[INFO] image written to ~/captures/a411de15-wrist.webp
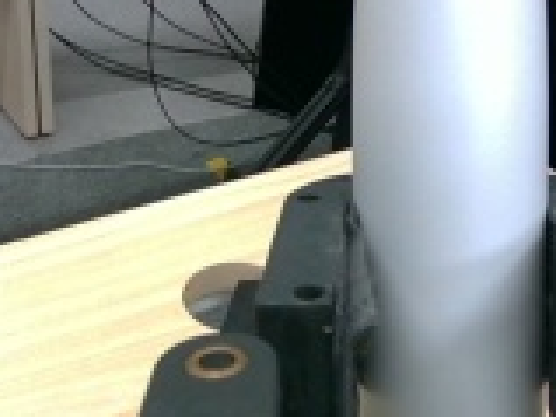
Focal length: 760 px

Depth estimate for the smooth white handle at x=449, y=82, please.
0.085 m
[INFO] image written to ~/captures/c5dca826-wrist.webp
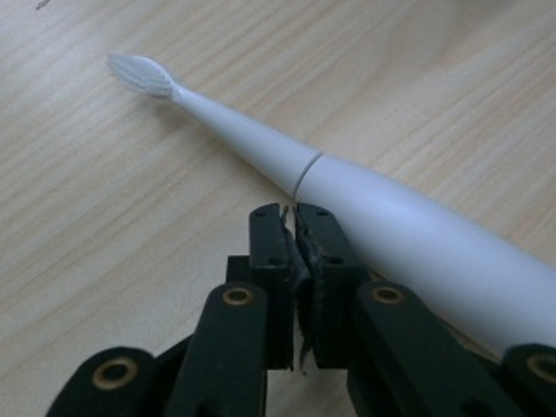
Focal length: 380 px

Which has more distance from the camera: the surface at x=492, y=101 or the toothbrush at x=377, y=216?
the surface at x=492, y=101
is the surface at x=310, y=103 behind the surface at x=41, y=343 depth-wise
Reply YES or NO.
YES
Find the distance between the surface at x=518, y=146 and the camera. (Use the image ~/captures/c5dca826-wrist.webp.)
0.125 m
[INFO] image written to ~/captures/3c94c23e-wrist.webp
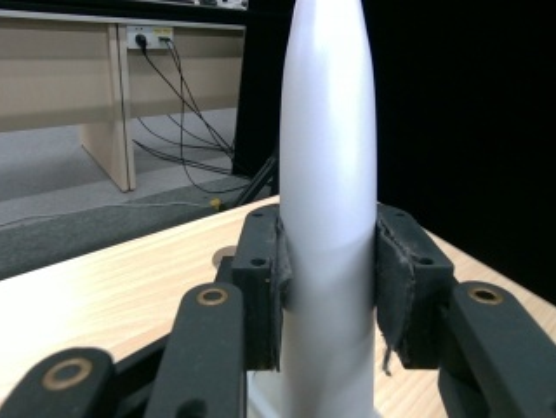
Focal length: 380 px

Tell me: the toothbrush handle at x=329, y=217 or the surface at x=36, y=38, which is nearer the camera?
the toothbrush handle at x=329, y=217
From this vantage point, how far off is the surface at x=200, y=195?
1.698 m
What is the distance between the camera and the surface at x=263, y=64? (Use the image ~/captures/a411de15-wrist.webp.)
1.558 m
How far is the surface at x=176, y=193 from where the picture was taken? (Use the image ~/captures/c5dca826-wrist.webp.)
0.128 m
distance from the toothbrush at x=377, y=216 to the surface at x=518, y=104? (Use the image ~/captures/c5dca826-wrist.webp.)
0.078 m
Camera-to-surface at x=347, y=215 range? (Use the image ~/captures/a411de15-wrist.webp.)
0.095 m
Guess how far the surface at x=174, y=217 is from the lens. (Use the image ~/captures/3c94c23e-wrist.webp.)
1.552 m
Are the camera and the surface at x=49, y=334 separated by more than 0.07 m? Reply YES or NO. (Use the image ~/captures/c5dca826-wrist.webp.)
YES
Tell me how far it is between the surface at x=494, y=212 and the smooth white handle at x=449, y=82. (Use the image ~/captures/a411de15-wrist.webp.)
0.016 m
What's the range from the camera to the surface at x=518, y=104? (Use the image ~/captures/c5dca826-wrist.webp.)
0.130 m
